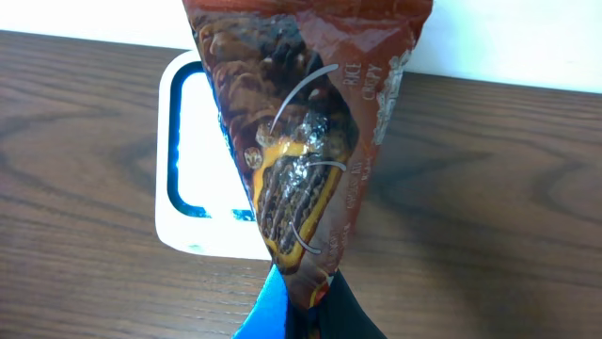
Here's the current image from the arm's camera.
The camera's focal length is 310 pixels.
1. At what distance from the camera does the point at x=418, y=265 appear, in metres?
Roughly 0.226 metres
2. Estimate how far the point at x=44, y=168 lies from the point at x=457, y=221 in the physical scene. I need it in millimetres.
Roughly 326 millimetres
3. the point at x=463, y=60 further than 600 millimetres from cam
No
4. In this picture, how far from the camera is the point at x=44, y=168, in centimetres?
Roughly 23.8 centimetres
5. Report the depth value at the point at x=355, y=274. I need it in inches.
Roughly 8.8 inches
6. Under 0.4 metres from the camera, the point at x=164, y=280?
Yes
